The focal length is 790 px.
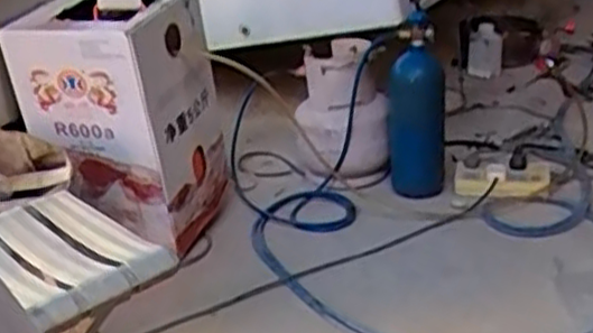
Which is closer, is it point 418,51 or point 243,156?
point 418,51

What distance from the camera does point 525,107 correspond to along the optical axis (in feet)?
6.160

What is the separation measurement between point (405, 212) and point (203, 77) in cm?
46.8

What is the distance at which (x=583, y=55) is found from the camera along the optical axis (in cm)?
203.9

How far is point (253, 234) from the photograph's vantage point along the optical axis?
1440mm

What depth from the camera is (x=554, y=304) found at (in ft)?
4.111

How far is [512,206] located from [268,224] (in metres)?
0.465

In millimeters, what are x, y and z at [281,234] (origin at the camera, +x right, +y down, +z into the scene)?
(-27, 125, 1435)

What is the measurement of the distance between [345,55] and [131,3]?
426 mm

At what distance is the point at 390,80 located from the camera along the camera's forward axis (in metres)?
1.449

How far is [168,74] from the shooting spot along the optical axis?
4.130ft

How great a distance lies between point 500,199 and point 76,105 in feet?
2.645

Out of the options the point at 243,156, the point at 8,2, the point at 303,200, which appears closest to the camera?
the point at 8,2

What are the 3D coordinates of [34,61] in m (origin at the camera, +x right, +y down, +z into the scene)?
(-0.405, -0.163, 1.218)

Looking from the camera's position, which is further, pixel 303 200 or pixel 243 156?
pixel 243 156

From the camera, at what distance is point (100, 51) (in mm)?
1159

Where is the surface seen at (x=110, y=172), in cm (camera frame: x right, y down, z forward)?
(-29.6, 0.9, 125.6)

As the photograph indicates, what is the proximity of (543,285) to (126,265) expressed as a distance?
758mm

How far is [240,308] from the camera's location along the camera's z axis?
1231 millimetres

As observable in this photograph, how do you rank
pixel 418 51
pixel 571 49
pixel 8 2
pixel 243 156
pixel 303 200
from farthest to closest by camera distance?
pixel 571 49, pixel 243 156, pixel 303 200, pixel 418 51, pixel 8 2

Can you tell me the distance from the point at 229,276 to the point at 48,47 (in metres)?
0.467

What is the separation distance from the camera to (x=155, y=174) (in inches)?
49.24

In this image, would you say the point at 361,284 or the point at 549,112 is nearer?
the point at 361,284
